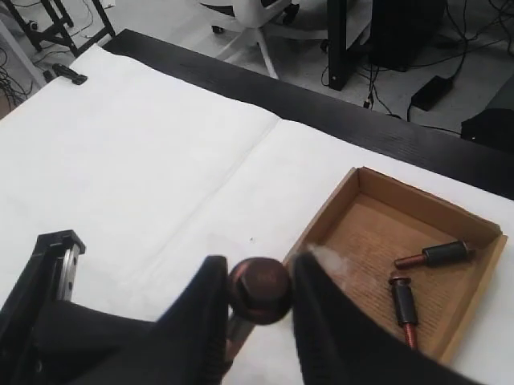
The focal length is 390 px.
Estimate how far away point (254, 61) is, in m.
1.833
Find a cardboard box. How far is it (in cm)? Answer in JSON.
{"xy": [377, 220], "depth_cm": 43.0}
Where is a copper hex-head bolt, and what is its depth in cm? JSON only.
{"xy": [450, 253], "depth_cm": 37.9}
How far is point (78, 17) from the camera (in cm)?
232.3
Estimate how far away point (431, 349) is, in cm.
34.6
